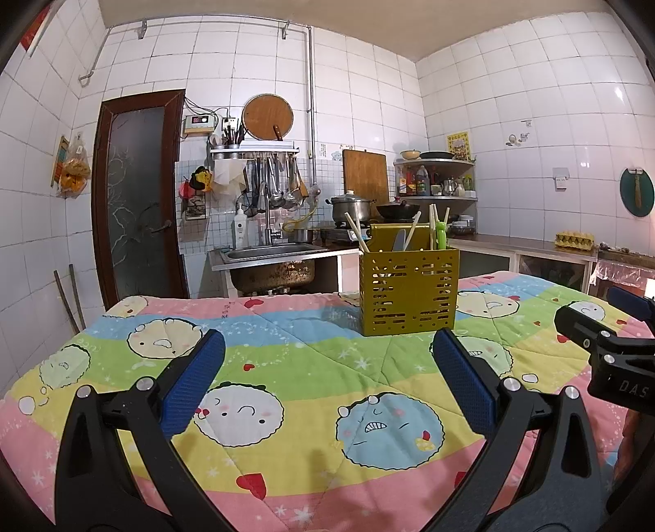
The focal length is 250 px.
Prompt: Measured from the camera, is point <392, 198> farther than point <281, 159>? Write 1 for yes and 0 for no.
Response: 1

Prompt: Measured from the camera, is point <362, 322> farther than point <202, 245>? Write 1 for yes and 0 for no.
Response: 0

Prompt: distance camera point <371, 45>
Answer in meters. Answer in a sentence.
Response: The range from the camera to point <371, 45> is 1.84 m.

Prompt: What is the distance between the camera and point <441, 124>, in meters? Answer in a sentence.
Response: The distance between the lens and point <441, 124> is 2.10 m.

